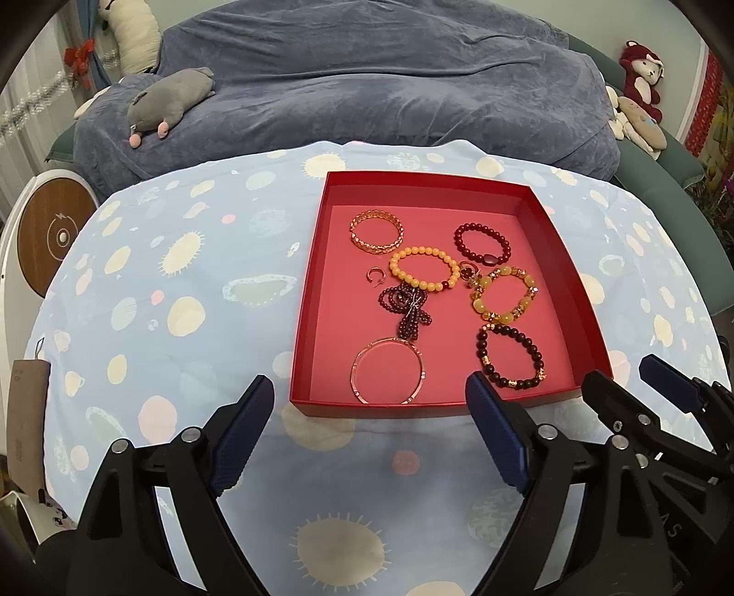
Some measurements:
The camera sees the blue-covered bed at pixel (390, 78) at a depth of 812 millimetres.
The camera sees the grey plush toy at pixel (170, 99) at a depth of 614 millimetres.
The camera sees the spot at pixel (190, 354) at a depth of 217 millimetres.
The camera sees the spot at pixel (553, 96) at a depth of 759 millimetres.
